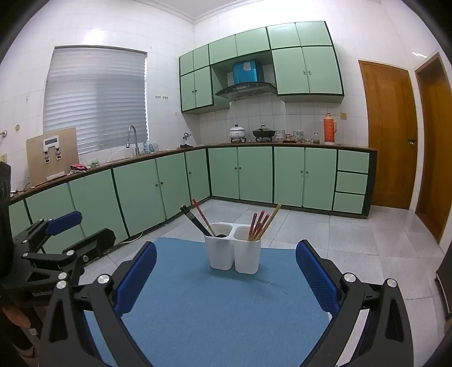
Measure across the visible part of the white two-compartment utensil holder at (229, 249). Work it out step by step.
Real size ≈ 14.4 cm
Opposite edges: (205, 244), (260, 250)
Size in pixels = √((260 − 205)² + (250 − 244)²) = 55 px
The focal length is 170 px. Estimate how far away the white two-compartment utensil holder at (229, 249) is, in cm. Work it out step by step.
Distance = focal length × real size ÷ size in pixels = 170 × 14.4 ÷ 55 = 44.5 cm
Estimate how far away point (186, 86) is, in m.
2.346
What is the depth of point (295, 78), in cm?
155.0
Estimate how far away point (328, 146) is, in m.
1.546
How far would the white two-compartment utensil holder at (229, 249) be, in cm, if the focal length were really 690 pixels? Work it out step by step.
Distance = focal length × real size ÷ size in pixels = 690 × 14.4 ÷ 55 = 180.7 cm
